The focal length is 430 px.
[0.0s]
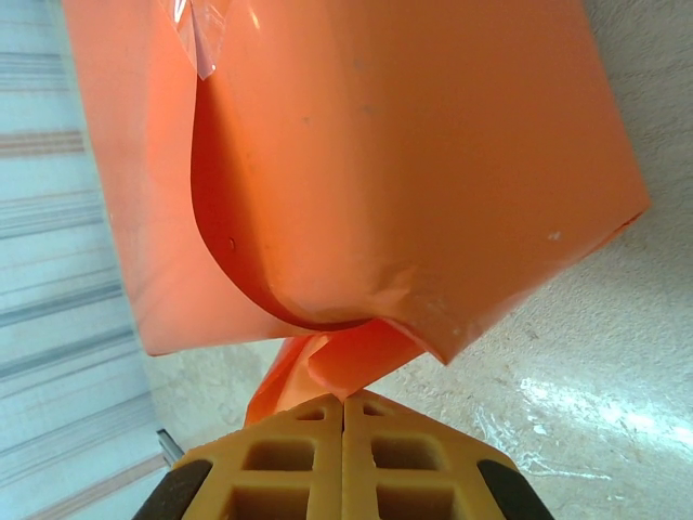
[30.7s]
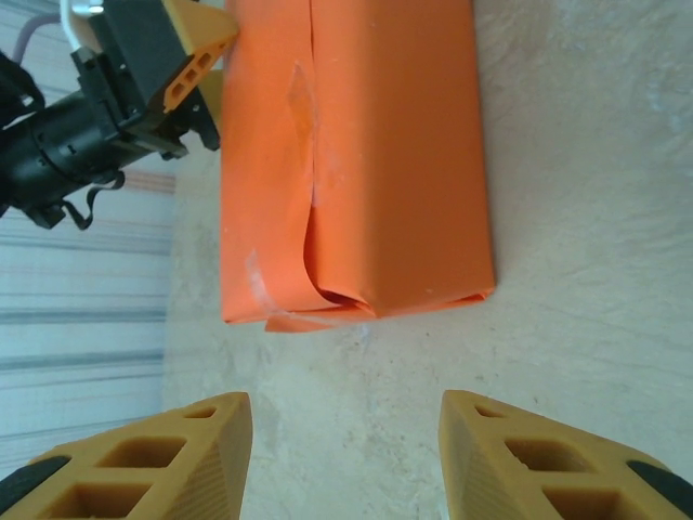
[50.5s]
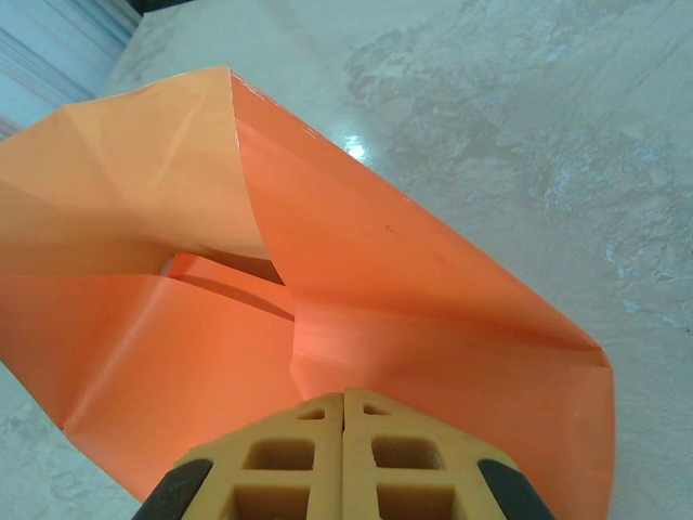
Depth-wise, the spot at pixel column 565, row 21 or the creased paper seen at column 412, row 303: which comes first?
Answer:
the creased paper seen at column 412, row 303
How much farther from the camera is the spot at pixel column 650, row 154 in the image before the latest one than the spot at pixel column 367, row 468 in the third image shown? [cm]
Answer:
7.3 centimetres
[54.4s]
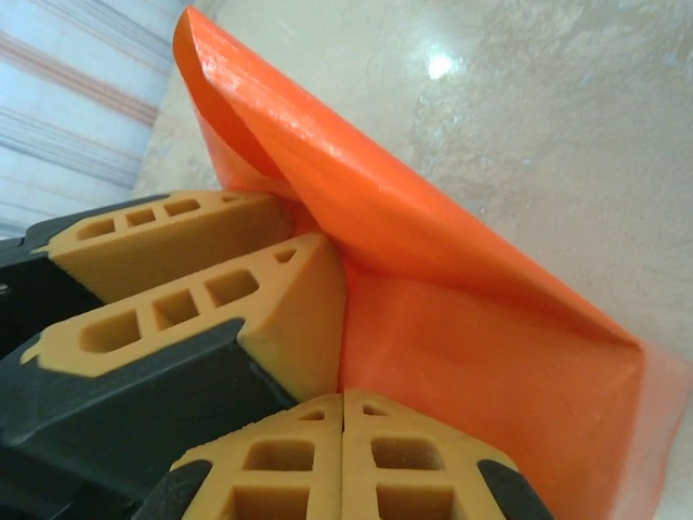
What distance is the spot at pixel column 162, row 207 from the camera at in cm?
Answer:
12.5 centimetres
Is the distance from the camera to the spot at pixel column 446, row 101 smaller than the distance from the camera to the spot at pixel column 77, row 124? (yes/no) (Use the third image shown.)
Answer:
no
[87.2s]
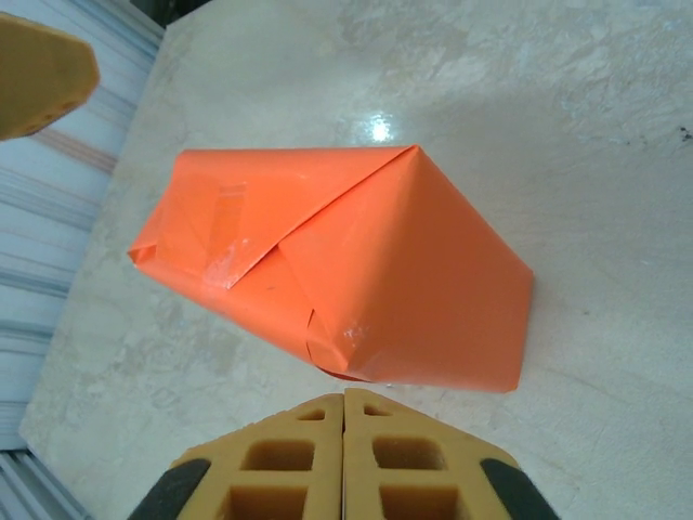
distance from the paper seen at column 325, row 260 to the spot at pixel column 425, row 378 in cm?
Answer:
6.3 centimetres
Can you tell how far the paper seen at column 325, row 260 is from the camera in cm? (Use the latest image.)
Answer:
13.6 centimetres
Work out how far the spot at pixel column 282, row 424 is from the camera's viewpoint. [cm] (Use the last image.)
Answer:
7.6 centimetres
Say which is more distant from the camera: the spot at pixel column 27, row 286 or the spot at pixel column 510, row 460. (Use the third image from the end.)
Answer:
the spot at pixel column 27, row 286
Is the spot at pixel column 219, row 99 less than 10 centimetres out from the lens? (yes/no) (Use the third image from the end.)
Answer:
yes
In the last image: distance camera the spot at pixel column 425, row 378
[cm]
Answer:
16.1 centimetres
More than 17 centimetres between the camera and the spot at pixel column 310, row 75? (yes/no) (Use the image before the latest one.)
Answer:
yes
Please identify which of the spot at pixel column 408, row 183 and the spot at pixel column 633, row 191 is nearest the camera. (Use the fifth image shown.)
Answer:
the spot at pixel column 408, row 183
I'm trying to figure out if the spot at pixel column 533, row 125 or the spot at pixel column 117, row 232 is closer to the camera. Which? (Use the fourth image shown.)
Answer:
the spot at pixel column 117, row 232
